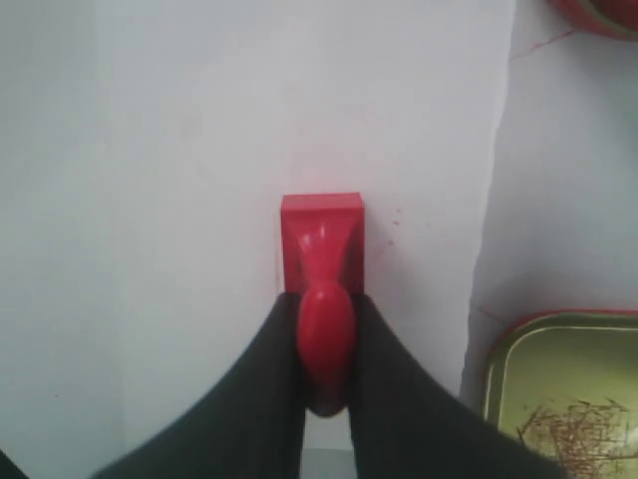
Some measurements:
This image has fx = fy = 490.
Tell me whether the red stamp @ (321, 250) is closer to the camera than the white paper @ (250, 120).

yes

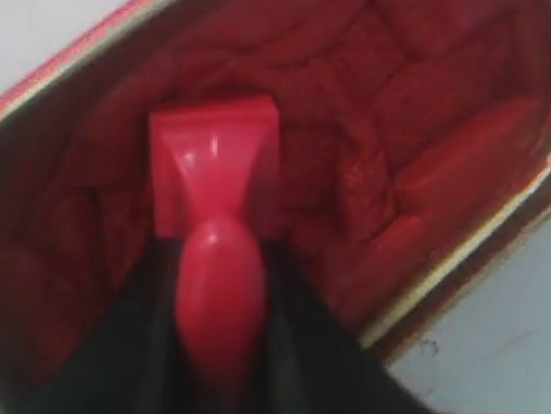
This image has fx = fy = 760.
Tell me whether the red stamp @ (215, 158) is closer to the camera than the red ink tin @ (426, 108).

yes

